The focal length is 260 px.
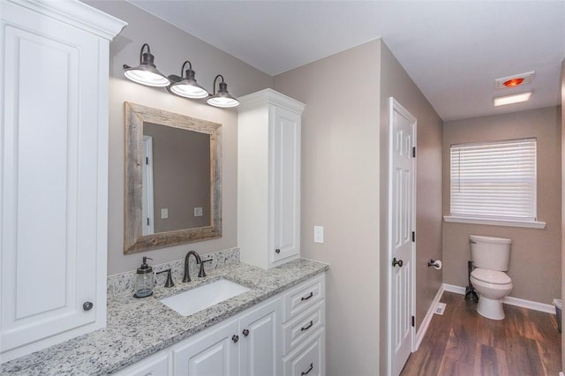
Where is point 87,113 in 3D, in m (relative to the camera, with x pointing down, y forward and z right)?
(-0.30, 1.05, -0.78)

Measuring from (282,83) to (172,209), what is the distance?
1.42m

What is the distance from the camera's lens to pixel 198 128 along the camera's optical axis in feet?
5.80

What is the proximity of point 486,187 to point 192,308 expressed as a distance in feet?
12.7

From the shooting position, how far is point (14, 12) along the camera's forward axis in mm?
890

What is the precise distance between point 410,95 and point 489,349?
2451 mm

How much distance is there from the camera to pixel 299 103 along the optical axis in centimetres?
207

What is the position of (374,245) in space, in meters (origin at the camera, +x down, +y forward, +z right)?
(0.39, 1.74, 0.62)

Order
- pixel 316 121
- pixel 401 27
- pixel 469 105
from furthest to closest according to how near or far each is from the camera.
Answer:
pixel 469 105, pixel 316 121, pixel 401 27

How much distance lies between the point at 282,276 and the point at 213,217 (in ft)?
2.09

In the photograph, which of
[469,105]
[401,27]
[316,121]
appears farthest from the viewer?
[469,105]

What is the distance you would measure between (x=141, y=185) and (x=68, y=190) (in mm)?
492

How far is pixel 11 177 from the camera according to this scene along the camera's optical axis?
881 millimetres

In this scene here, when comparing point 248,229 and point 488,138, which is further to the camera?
point 488,138

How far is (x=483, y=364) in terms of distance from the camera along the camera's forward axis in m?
2.24

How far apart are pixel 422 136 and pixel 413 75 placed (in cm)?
71

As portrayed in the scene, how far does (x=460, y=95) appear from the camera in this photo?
9.09ft

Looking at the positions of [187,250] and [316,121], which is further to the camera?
[316,121]

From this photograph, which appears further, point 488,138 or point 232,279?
point 488,138

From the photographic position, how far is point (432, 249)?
3166 millimetres

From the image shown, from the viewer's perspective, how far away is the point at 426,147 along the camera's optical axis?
2.96 metres

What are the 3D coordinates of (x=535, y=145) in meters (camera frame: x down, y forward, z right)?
(-0.52, 3.18, 3.08)

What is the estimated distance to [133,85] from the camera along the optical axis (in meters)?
1.47
